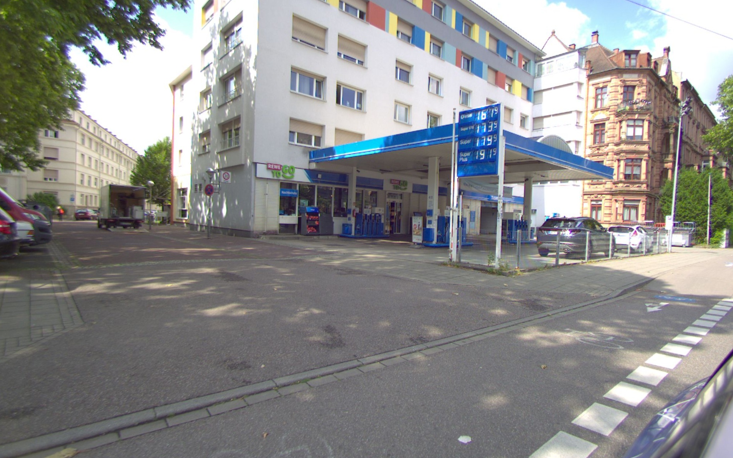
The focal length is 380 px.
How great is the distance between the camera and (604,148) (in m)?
36.9

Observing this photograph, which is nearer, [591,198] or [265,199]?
[265,199]

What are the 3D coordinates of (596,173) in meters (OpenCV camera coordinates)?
(14.13, -3.28, 23.66)

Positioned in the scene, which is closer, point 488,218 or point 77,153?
point 488,218

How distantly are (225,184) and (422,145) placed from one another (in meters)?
12.8

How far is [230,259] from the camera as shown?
1105cm

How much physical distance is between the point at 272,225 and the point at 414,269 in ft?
42.3

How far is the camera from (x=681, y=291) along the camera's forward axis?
9.32 metres

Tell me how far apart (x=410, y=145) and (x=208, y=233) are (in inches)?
567

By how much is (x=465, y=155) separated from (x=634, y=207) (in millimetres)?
32913

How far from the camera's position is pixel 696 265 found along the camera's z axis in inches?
576

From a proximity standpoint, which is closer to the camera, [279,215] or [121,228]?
[279,215]

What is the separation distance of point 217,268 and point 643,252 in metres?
18.6

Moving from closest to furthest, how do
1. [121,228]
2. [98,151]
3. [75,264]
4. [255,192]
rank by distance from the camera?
[75,264] < [255,192] < [121,228] < [98,151]

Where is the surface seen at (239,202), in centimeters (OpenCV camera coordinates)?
(-709, -141, 2128)

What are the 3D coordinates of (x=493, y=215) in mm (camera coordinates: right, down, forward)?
(12905, -1274, 39131)

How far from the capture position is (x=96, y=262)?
9815mm

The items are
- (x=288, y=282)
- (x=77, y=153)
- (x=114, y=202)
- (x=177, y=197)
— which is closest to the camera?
(x=288, y=282)

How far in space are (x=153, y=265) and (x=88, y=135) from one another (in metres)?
67.7

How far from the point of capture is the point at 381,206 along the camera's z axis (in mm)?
26559

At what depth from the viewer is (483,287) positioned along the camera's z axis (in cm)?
826

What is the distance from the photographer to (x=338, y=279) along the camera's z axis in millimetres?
8335

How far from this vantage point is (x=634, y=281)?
9.95 meters
